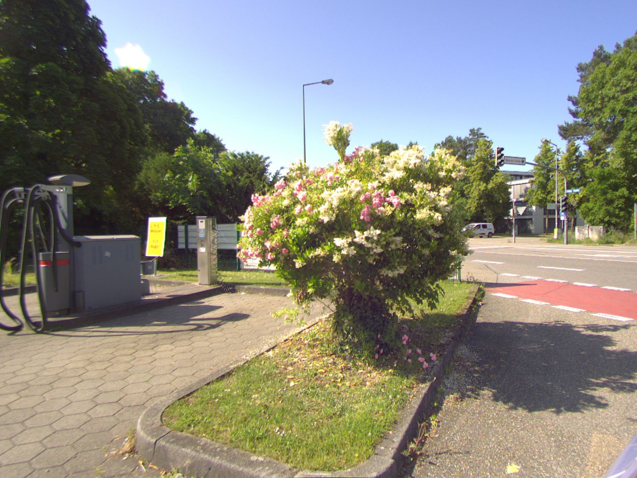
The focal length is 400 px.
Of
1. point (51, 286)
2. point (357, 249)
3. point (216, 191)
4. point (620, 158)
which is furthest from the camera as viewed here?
point (620, 158)

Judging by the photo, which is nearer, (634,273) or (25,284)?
(25,284)

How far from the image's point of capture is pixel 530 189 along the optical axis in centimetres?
5823

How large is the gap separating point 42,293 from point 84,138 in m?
9.85

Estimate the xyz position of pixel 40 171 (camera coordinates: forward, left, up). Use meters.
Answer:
(13.01, 8.87, 2.09)

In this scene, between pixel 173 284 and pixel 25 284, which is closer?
pixel 25 284

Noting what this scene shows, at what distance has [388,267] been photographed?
3.57 metres

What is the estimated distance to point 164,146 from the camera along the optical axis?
164ft

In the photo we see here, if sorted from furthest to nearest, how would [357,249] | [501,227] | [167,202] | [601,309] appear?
[501,227]
[167,202]
[601,309]
[357,249]

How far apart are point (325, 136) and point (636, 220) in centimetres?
3490

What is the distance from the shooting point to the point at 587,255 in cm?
1401

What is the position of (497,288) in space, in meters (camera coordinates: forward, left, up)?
(8.64, -3.98, -1.05)

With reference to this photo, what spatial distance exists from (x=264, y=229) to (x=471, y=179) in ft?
193

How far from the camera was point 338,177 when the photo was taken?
3891 millimetres

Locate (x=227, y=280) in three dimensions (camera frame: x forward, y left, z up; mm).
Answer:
(9129, 2074, -906)

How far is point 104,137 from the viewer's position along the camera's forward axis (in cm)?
1408

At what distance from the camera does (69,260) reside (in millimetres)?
5999

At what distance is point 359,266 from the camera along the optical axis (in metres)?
3.70

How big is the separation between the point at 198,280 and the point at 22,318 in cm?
321

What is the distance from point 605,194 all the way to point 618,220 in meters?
2.22

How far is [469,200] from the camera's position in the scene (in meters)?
56.7

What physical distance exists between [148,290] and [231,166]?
1034 centimetres

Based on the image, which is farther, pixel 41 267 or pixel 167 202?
pixel 167 202
